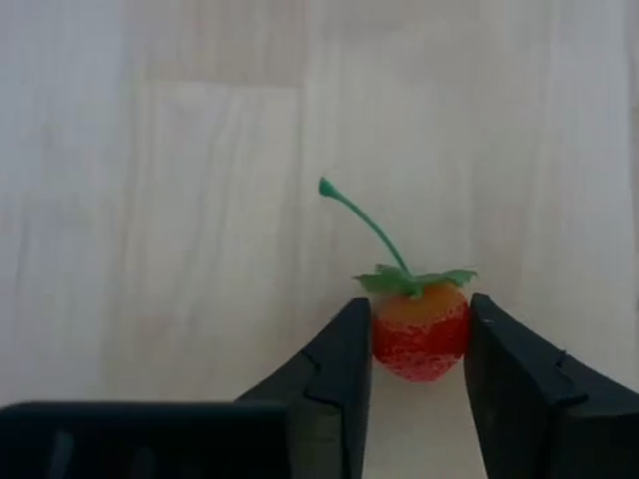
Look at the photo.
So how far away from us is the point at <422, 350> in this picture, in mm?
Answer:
89 millimetres
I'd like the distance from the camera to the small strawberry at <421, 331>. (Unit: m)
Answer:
0.088 metres
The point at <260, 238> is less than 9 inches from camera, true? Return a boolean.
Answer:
true
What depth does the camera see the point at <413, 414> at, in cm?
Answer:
9.9 centimetres
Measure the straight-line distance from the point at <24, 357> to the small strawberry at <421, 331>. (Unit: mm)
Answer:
87 millimetres
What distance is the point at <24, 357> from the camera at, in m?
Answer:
0.101 metres
